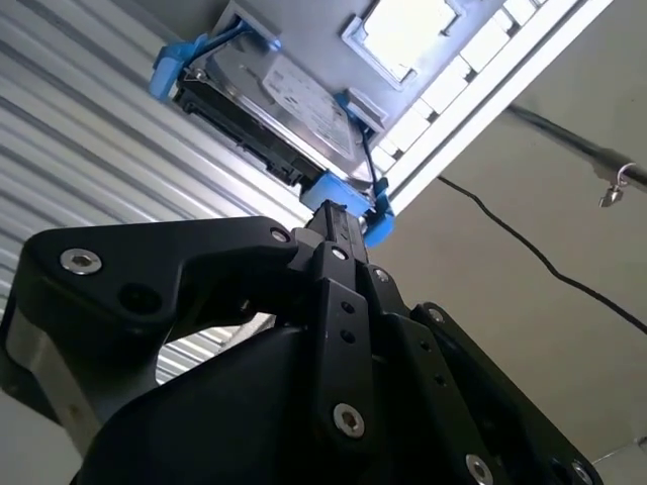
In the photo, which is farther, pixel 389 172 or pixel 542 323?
pixel 542 323

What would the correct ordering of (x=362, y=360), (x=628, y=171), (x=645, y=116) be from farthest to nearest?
(x=645, y=116) > (x=628, y=171) > (x=362, y=360)

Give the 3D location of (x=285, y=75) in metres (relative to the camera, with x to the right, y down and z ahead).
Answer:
(-0.022, -0.100, 0.243)

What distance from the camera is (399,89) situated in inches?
11.84

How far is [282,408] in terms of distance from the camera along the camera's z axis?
71 mm

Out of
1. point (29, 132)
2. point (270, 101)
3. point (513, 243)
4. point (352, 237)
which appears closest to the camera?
point (352, 237)

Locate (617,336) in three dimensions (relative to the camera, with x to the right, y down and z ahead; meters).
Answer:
(1.223, 0.400, 1.639)

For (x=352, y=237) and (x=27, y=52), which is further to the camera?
(x=27, y=52)

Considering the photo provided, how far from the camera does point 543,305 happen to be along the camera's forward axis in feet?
5.00

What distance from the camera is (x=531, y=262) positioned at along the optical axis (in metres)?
1.39

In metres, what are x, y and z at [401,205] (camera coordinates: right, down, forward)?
(0.074, -0.032, 0.369)

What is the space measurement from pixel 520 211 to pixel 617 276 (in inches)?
20.52

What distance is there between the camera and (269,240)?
10.7cm

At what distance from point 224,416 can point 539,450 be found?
0.210 feet

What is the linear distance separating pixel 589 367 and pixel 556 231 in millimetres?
838

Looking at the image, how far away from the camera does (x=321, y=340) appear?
0.08 m

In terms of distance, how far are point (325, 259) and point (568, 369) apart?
2055 millimetres

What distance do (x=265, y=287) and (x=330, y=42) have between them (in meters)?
0.23

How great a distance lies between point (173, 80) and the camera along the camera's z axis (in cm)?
15.4

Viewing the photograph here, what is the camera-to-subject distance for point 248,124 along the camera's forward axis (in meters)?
0.17

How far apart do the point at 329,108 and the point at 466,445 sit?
225 millimetres

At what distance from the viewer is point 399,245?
133.1 centimetres

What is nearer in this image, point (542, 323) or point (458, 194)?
point (458, 194)
